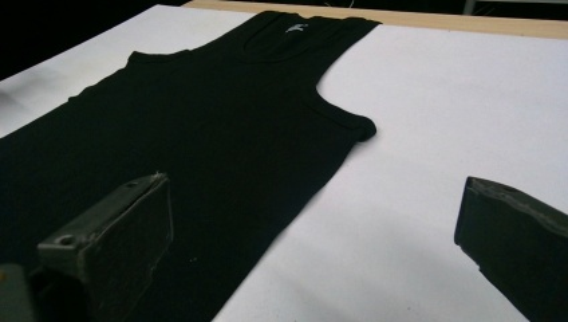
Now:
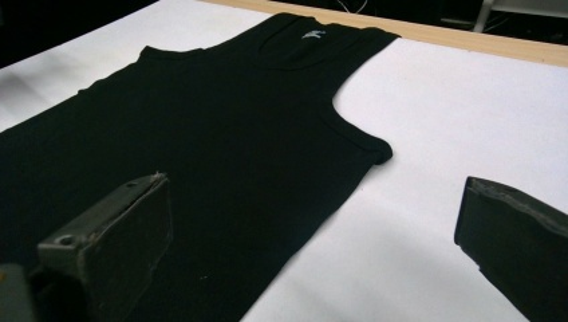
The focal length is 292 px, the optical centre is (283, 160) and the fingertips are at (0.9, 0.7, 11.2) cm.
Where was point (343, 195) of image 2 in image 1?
[329, 172]
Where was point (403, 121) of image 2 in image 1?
[386, 99]
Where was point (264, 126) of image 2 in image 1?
[250, 115]
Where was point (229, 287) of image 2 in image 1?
[219, 266]
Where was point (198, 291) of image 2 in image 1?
[188, 273]
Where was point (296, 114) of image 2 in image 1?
[281, 101]
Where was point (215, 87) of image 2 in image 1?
[201, 84]
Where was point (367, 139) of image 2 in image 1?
[351, 118]
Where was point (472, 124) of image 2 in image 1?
[455, 97]
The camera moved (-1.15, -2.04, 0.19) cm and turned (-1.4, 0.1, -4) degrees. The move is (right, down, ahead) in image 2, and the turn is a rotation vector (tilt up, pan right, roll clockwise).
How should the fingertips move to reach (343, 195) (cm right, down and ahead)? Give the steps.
Match in image 1: (329, 172)
Lens distortion: small
With the camera's turn undone = (329, 172) rotated by (1.4, -0.1, 4) degrees = (328, 168)
Shift in y = 168 − 195 = -27 px
Pixels from centre = 168 − 160 = 8 px
Depth = (focal length × move down − pixels from centre × move ahead) ÷ shift = (292 × (-2.04) − 8 × 0.19) ÷ (-27) = (-595.68 − 1.52) ÷ (-27) = -597.2 ÷ (-27) = 22.1 cm
Right of the camera = (x − centre x) × depth ÷ focal length = (343 − 283) × 22.1 ÷ 292 = 4.5 cm
Down from the camera = (y − centre y) × depth ÷ focal length = (195 − 160) × 22.1 ÷ 292 = 2.6 cm
From the fingertips = (right, down, depth) − fingertips = (4.5, 2.6, 22.1) − (0.9, 0.7, 11.2) = (3.6, 1.9, 10.9) cm
If I closed now, would that point be between the fingertips? no
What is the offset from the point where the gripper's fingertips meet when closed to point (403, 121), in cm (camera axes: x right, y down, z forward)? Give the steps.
Match in image 1: (386, 99)
Lens distortion: small
With the camera's turn undone = (386, 99) rotated by (1.4, -0.1, 4) degrees = (390, 99)
Shift in y = 99 − 121 = -22 px
Pixels from centre = 99 − 160 = -61 px
Depth = (focal length × move down − pixels from centre × move ahead) ÷ shift = (292 × (-2.04) − (-61) × 0.19) ÷ (-22) = (-595.68 − (-11.59)) ÷ (-22) = -584.09 ÷ (-22) = 26.5 cm
Right of the camera = (x − centre x) × depth ÷ focal length = (403 − 283) × 26.5 ÷ 292 = 10.9 cm
Down from the camera = (y − centre y) × depth ÷ focal length = (121 − 160) × 26.5 ÷ 292 = -3.5 cm
From the fingertips = (right, down, depth) − fingertips = (10.9, -3.5, 26.5) − (0.9, 0.7, 11.2) = (10.0, -4.2, 15.3) cm
If I closed now, would that point be between the fingertips? no
